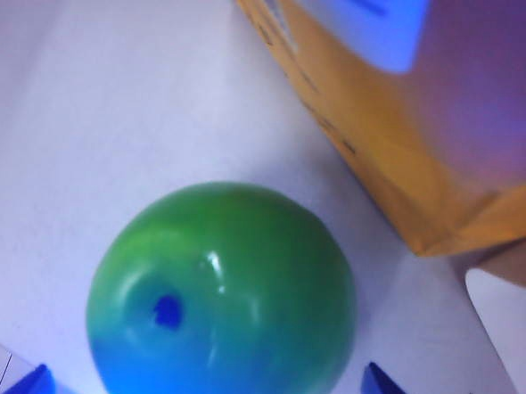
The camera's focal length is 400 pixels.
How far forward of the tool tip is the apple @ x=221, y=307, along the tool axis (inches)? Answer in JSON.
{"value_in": 0.4}
